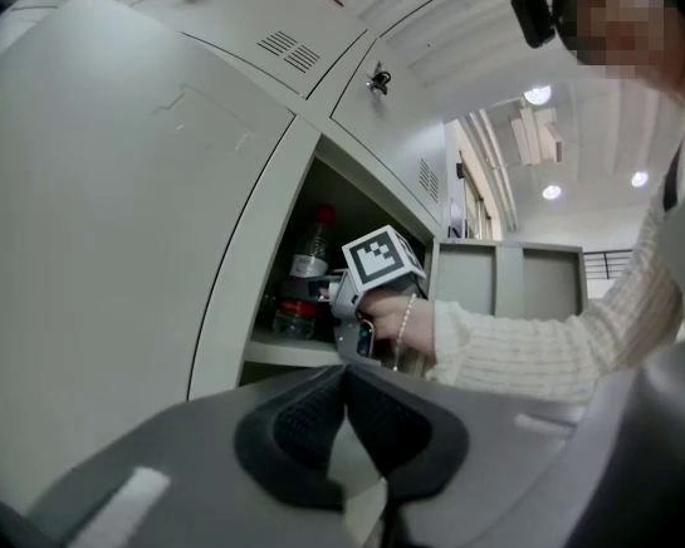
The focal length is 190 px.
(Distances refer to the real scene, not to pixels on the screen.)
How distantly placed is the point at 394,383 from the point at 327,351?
0.160 m

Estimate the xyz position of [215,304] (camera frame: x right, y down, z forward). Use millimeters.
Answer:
(-80, 20, 106)

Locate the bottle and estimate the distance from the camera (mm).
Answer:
(309, 267), 284 mm

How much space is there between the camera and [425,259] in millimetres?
315

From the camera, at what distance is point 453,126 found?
2231 millimetres

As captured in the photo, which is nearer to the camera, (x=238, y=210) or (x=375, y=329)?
(x=238, y=210)

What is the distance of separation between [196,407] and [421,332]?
0.708 ft

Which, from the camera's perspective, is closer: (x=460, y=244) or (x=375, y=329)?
(x=375, y=329)

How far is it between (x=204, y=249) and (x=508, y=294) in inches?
13.70

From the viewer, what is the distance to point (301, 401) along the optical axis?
6.5 centimetres

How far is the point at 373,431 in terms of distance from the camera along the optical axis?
77 millimetres

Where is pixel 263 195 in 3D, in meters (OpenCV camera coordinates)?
(-0.058, -0.058, 0.126)

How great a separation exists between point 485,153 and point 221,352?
5.722 meters

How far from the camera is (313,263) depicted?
286 mm

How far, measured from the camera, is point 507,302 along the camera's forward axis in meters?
0.221

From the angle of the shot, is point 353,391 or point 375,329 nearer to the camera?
point 353,391

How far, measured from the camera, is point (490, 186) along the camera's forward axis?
438.6 cm

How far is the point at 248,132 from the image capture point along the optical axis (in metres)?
0.114
